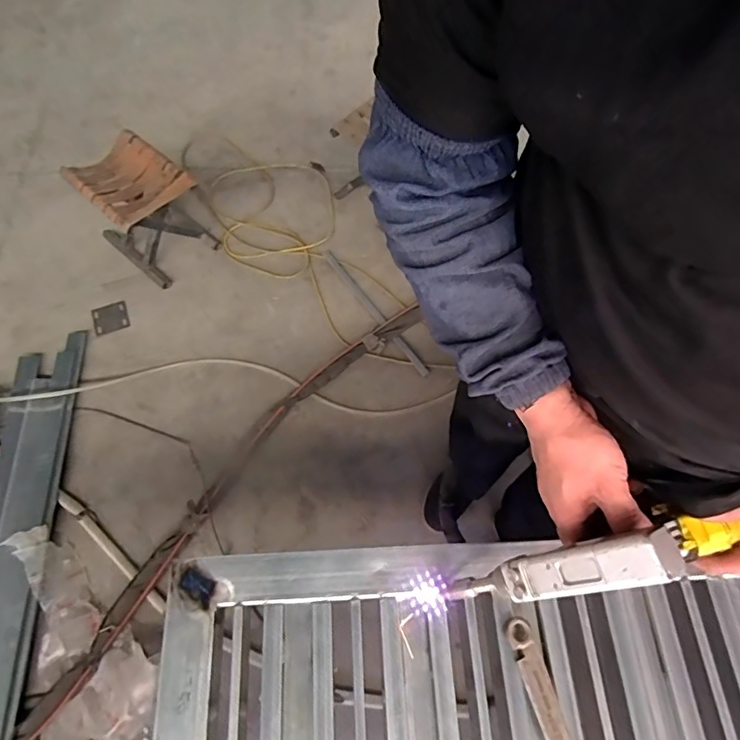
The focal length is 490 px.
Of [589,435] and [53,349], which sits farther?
[53,349]

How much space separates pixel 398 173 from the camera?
365mm

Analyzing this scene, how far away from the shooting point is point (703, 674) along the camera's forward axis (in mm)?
515

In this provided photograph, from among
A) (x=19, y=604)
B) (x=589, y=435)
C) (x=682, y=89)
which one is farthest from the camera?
(x=19, y=604)

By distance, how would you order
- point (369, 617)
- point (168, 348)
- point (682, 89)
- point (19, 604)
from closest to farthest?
point (682, 89) → point (369, 617) → point (19, 604) → point (168, 348)

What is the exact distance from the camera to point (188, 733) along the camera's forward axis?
458 mm

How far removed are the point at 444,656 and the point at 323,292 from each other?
1.245m

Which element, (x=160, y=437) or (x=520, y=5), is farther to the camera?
(x=160, y=437)

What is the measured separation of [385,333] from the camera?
4.885 ft

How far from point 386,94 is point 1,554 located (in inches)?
54.89

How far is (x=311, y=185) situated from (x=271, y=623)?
63.42 inches

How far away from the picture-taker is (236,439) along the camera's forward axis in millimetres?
1364

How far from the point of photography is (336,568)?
0.519 meters

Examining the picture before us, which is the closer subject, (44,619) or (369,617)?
(369,617)

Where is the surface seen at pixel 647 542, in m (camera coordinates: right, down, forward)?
(0.192, 0.119, 0.337)

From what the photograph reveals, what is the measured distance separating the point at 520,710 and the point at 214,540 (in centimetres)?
95.0

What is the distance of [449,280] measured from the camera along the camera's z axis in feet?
1.270

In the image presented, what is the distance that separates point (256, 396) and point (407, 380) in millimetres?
449

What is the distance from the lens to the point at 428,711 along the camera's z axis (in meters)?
0.483

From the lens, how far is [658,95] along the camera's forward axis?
17.6 cm

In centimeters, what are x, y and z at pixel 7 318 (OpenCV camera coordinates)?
(-111.3, -15.7, 149.2)

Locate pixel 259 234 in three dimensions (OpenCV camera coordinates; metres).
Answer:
(-0.386, -0.474, 1.696)

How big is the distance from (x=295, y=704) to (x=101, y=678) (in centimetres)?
88.3
